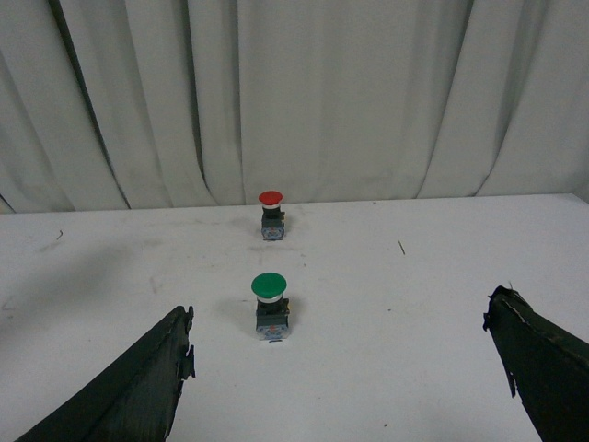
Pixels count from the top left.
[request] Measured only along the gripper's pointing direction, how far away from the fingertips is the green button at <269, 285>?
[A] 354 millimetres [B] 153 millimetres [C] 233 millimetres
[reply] [C] 233 millimetres
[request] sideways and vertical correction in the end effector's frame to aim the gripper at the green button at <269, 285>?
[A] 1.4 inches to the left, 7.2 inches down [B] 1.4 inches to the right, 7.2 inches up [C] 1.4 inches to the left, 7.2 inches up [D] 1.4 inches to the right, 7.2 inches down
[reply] [A] 1.4 inches to the left, 7.2 inches down
